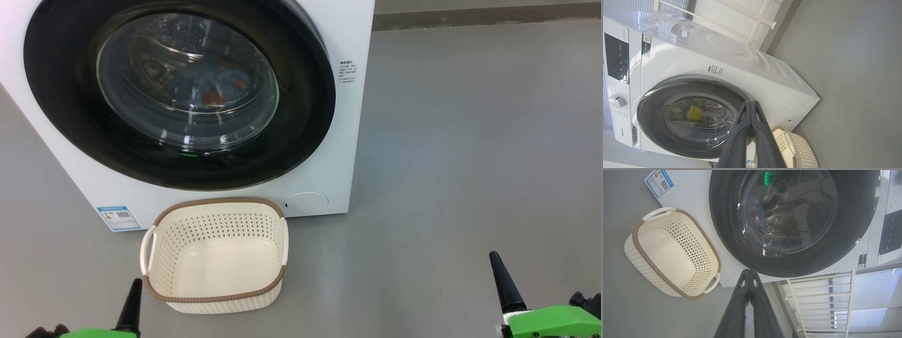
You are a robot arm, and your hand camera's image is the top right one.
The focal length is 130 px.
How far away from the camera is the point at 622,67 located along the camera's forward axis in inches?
14.53

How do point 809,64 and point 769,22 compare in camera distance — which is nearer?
point 809,64

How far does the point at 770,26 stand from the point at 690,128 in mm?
944

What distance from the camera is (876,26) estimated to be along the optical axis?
0.416 m

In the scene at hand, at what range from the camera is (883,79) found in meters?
0.360

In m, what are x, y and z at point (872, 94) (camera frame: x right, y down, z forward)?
(0.351, 0.031, 0.378)

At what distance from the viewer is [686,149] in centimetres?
58.4

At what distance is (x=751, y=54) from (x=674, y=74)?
0.324 m

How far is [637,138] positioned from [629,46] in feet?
1.405

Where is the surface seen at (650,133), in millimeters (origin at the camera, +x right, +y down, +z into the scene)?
(-402, 195, 478)

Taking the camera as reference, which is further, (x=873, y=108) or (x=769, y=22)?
(x=769, y=22)

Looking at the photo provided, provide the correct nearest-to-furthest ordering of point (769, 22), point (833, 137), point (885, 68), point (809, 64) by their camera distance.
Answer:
1. point (885, 68)
2. point (833, 137)
3. point (809, 64)
4. point (769, 22)

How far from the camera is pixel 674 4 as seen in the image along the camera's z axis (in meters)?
0.915

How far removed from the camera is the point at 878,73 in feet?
1.241

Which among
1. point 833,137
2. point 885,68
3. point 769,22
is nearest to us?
point 885,68

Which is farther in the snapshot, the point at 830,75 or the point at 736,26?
the point at 736,26

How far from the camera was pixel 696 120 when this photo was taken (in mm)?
556

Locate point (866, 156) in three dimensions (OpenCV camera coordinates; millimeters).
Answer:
(310, 197, 346)

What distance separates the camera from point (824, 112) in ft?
1.692

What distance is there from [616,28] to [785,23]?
97.3 centimetres

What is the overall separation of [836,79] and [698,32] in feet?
1.880

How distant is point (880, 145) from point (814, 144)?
0.220 metres

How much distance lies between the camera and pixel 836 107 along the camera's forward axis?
475mm
